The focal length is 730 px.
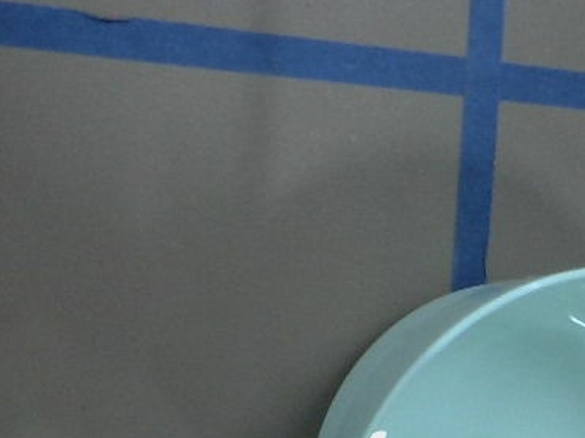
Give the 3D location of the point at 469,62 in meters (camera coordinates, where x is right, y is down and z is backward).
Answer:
(0.045, -0.040, -0.185)

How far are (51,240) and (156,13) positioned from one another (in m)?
0.057

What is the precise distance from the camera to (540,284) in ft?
0.465

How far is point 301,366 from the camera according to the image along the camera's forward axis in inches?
7.09

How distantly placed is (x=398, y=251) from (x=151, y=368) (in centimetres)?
6.6

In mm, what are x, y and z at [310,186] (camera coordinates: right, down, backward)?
(4, -8, -177)

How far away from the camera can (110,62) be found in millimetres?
163

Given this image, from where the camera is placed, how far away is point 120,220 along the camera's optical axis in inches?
6.57

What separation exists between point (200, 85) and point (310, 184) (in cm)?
3.6

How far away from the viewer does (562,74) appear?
0.629 ft

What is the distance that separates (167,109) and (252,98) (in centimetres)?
2.0

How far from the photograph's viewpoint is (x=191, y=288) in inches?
6.76

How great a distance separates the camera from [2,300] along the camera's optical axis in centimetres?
16.2

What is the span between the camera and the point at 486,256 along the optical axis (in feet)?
0.623

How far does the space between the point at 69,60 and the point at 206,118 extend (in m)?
0.033

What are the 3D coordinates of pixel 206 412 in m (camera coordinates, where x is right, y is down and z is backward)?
(-0.020, 0.045, -0.175)

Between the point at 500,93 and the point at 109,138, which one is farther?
the point at 500,93

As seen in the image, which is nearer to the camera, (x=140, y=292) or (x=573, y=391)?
(x=140, y=292)

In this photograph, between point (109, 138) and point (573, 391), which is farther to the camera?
point (573, 391)

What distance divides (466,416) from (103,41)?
126 millimetres

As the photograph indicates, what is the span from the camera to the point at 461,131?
186 mm
